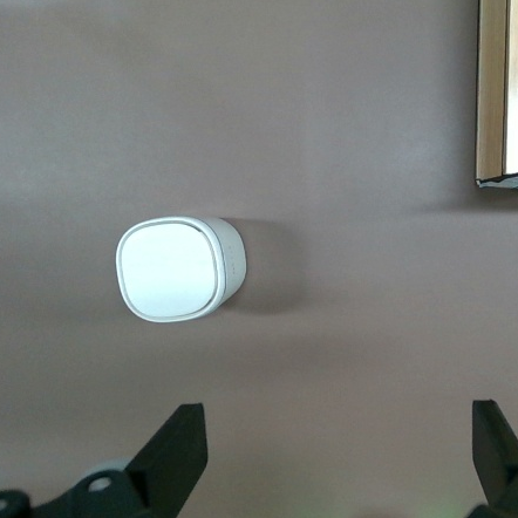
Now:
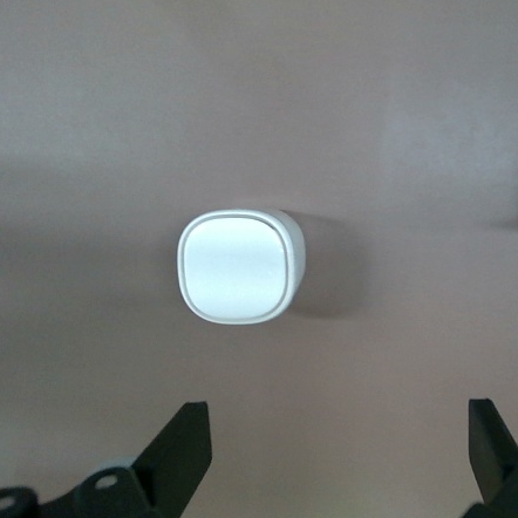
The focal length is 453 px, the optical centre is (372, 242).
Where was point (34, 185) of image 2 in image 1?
out of view
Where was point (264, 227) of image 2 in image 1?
[191, 230]
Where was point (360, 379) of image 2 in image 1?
[311, 368]
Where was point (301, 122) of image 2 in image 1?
[229, 135]
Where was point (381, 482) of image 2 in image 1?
[343, 467]
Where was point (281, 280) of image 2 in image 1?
[211, 277]
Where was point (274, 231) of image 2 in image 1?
[200, 232]
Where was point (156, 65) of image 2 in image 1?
[93, 98]
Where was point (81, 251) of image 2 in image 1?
[41, 275]
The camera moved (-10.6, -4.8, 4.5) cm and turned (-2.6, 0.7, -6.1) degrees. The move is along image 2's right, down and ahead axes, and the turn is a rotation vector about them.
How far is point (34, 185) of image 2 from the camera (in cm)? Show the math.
Match in image 1: out of view, so can't triangulate
Depth ~ 63.6 cm
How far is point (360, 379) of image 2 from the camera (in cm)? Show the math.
Match in image 1: (311, 368)
Lens distortion: small
Without the rotation = (311, 368) rotated by (2.6, -0.7, 6.1) degrees = (294, 339)
Parallax in x = 294 - 360 = -66 px
Pixels from centre = 294 - 372 = -78 px
Depth = (focal length * move right - pixels from centre * move ahead) / parallax = (453 * (-10.6) - (-78) * 4.5) / (-66) = (-4801.8 - (-351)) / (-66) = -4450.8 / (-66) = 67.4 cm
